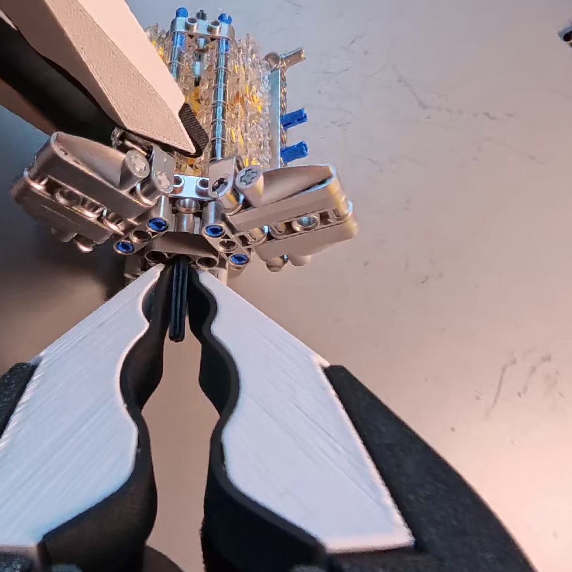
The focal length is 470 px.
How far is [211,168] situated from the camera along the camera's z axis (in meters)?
0.133

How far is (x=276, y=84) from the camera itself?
0.178 meters

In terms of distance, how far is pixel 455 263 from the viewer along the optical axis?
24.7cm

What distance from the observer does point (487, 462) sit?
214mm

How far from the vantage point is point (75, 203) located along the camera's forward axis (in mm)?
122

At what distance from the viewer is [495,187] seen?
0.271 m

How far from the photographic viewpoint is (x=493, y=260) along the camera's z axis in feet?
0.834

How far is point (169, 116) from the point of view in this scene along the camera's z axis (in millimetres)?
132

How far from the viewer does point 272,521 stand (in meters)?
0.065
